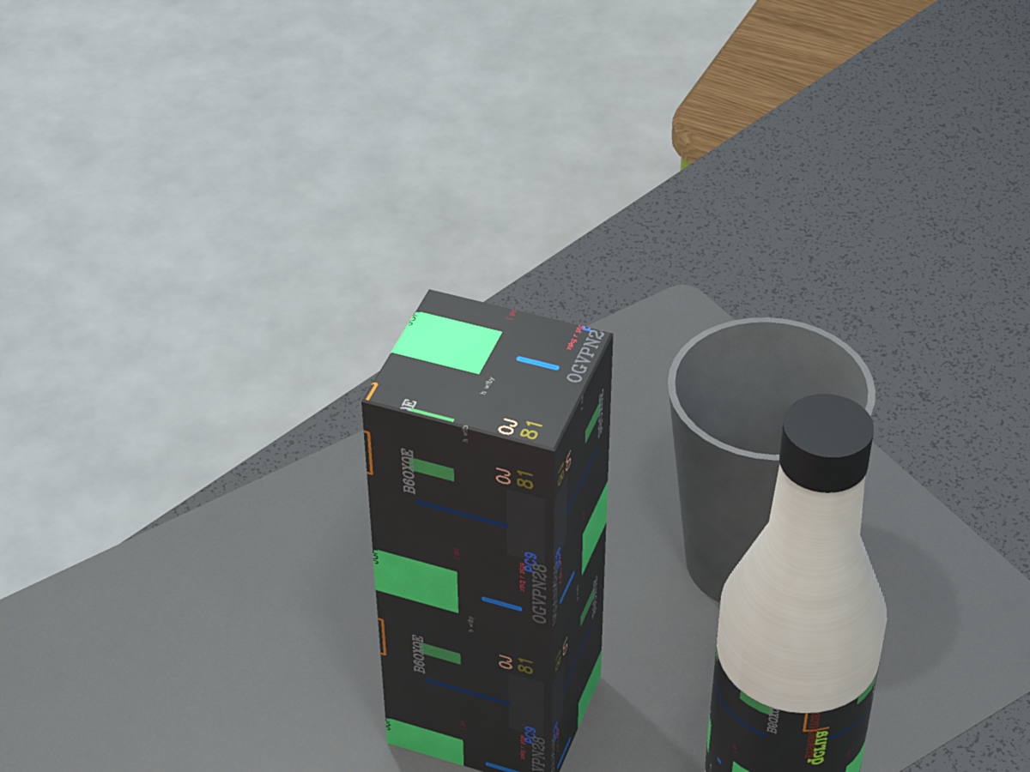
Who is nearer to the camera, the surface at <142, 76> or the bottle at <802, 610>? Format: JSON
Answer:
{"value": "bottle at <802, 610>"}
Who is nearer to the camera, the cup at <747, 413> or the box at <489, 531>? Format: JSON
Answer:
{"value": "box"}
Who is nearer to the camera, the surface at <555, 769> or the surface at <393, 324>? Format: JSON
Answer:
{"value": "surface at <555, 769>"}
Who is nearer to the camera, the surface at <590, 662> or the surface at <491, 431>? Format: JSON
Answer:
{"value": "surface at <491, 431>"}
